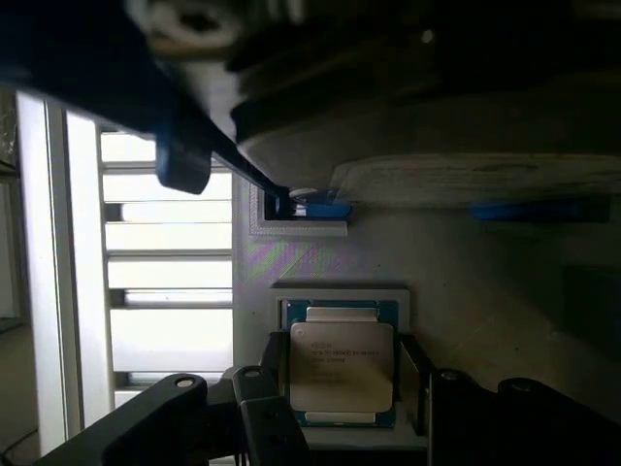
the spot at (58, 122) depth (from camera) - 17.2 cm
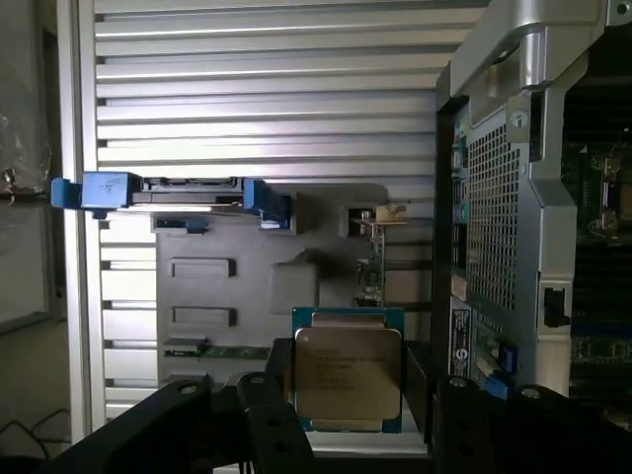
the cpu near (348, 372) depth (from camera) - 13.8 cm
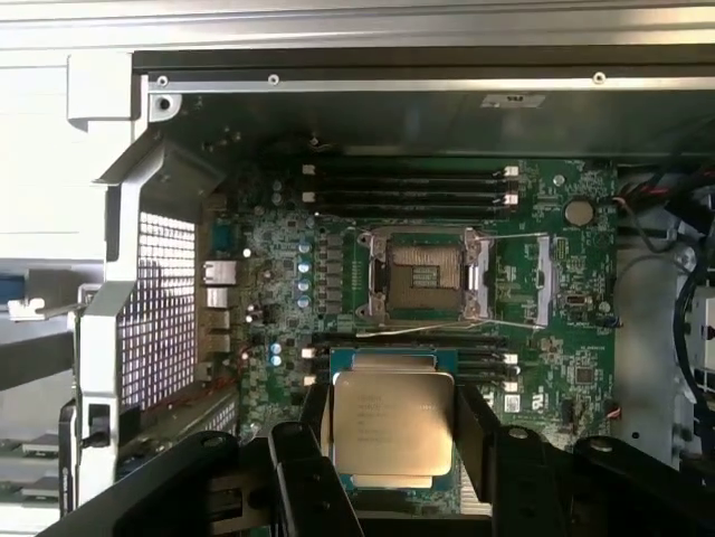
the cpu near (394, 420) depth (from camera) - 13.7 cm
